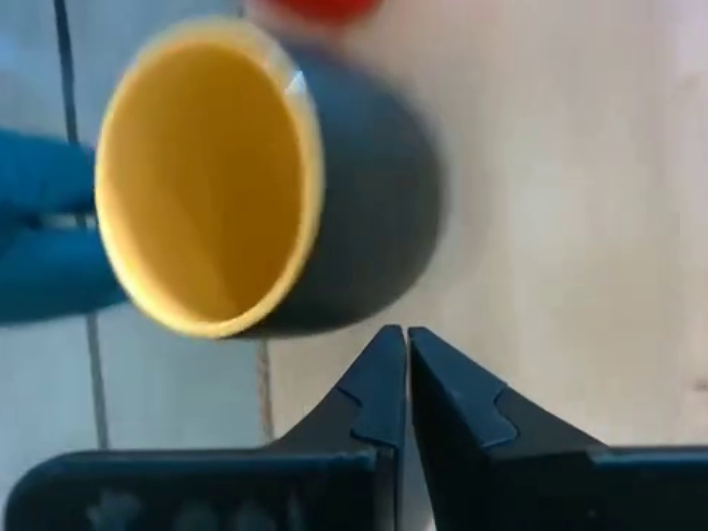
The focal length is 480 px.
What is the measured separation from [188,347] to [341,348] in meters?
1.71

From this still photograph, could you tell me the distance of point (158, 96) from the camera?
5.47 inches

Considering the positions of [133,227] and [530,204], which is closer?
[133,227]

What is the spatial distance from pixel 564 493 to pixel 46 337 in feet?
8.93

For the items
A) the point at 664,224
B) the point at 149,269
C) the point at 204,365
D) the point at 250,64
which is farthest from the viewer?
the point at 204,365

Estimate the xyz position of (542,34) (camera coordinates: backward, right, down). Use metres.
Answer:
(-0.182, 0.073, -0.090)

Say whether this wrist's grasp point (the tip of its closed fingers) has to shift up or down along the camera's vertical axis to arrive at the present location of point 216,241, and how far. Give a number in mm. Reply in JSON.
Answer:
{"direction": "up", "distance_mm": 26}

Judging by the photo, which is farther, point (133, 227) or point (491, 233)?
point (491, 233)

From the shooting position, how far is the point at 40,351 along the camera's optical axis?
7.679ft

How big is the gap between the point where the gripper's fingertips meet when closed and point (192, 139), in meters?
0.09

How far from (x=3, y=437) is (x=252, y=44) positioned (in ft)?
10.51

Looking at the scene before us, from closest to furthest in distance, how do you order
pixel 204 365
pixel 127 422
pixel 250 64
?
1. pixel 250 64
2. pixel 204 365
3. pixel 127 422

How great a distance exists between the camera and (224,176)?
15.6 cm

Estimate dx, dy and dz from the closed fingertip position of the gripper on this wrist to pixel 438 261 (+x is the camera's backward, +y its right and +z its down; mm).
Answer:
(-102, 23, -20)

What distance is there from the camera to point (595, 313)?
0.18m

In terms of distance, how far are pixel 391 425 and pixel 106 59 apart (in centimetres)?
214.3

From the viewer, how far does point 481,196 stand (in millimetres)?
199

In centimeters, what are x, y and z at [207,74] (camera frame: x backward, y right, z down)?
(-13.3, -4.0, -5.3)

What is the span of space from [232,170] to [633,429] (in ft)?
0.57

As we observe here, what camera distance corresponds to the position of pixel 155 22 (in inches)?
65.69

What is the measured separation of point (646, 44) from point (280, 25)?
16.6 centimetres

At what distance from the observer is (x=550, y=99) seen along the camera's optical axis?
0.18 m

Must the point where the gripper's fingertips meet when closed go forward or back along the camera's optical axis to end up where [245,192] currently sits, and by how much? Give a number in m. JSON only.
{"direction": "forward", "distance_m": 0.050}

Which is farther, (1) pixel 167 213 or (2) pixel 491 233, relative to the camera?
(2) pixel 491 233

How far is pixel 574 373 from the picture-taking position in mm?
186

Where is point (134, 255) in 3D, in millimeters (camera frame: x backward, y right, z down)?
(-147, -66, -3)

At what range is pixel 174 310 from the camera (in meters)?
0.14
